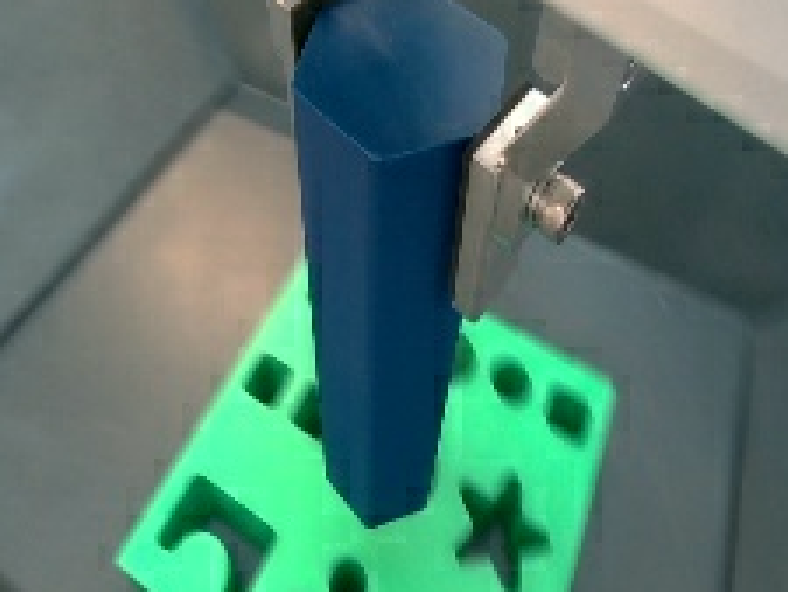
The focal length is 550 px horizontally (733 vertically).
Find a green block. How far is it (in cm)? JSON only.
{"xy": [250, 544], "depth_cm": 35.9}
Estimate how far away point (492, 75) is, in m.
0.130
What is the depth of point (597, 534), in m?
0.374
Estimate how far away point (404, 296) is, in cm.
14.6
